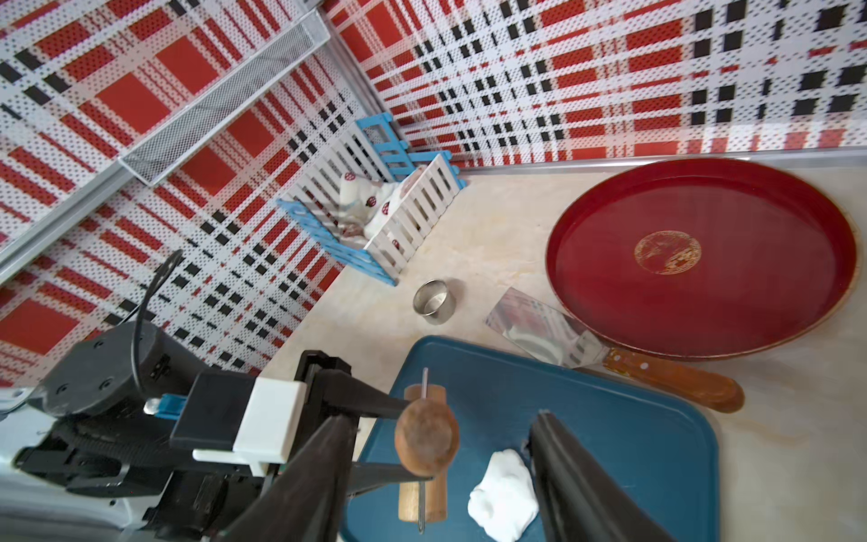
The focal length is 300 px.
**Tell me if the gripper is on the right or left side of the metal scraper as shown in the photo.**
left

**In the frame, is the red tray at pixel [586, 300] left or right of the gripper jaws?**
right

